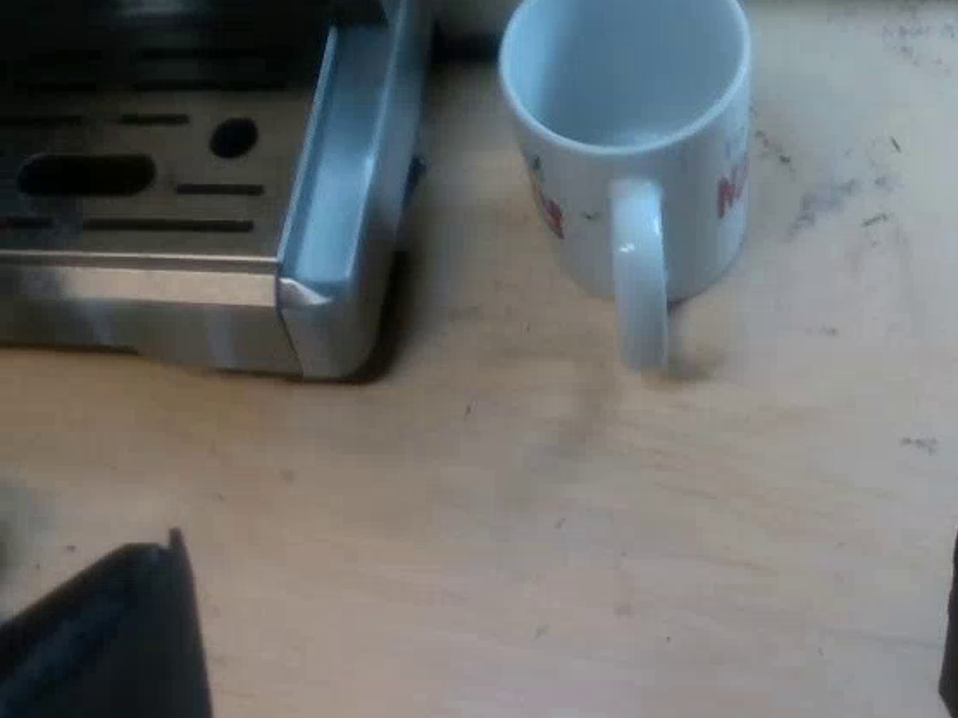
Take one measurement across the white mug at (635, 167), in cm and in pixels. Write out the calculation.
True size ≈ 7.7 cm
Endpoints: (528, 167), (748, 167)
Apparent size = 748 - 528 = 220 px
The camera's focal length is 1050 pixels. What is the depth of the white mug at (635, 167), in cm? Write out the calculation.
Depth = focal length * true size / apparent size = 1050 * 7.7 / 220 = 36.8 cm
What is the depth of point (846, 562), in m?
0.359
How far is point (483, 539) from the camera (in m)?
0.380
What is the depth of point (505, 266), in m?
0.427
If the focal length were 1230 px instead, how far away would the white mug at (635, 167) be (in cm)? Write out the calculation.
Depth = focal length * true size / apparent size = 1230 * 7.7 / 220 = 43.0 cm
